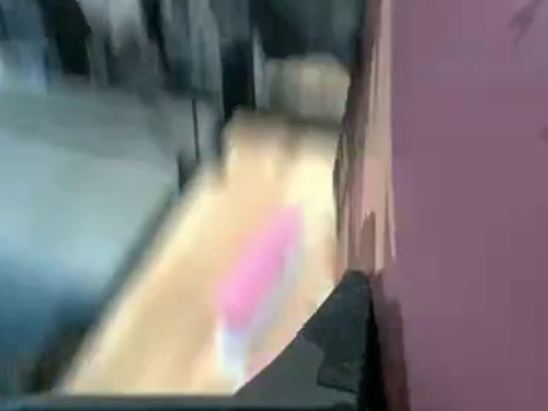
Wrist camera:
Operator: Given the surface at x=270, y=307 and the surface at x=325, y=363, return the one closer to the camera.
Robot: surface at x=325, y=363
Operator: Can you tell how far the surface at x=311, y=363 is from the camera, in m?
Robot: 0.065
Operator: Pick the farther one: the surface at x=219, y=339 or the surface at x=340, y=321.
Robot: surface at x=219, y=339
